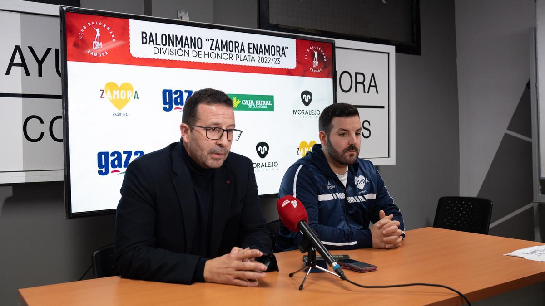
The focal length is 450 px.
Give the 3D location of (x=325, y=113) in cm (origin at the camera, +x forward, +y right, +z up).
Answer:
(256, 30, 23)

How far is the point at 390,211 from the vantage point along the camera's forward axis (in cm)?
252

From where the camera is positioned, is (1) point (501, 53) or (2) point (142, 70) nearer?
(2) point (142, 70)

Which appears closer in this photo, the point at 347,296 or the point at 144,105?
the point at 347,296

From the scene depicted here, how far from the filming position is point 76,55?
2.38 meters

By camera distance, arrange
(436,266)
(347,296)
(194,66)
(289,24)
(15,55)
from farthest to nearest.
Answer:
(289,24)
(194,66)
(15,55)
(436,266)
(347,296)

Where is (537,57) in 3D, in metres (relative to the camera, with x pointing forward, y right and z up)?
(3.49, 2.06, 0.75)

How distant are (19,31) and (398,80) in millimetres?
3157

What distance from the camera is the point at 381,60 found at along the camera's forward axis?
3.82m

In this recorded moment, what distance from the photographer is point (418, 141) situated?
4406mm

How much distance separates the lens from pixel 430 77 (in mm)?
4477

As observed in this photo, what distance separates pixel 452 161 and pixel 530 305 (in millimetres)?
3029

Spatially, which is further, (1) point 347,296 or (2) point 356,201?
(2) point 356,201

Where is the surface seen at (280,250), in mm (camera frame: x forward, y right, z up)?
(2398, 45, -525)

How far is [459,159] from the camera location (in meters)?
4.70

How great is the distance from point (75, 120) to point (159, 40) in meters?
0.68

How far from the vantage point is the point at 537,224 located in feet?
11.7

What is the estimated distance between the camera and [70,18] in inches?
92.6

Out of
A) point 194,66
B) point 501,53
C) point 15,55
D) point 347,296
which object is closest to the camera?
point 347,296

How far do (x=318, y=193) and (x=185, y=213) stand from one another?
2.72 ft

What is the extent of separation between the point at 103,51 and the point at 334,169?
1.43 m

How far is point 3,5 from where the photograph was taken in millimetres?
2299

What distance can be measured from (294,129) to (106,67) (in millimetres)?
1325
